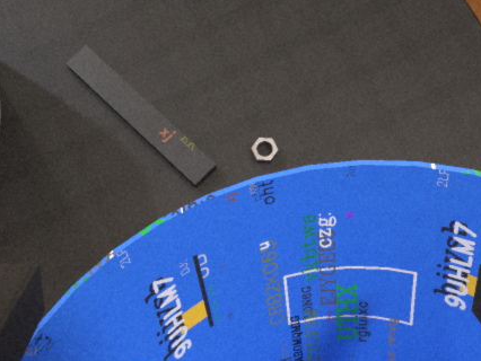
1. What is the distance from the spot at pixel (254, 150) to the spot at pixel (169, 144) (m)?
0.036
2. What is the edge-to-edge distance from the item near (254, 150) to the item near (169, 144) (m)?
0.016
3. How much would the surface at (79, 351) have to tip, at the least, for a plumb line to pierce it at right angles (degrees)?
59
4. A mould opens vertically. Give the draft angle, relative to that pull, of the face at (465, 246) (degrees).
31
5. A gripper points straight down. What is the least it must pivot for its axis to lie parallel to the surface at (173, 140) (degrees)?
90
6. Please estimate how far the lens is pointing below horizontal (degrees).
72
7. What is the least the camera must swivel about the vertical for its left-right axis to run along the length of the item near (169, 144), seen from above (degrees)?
44
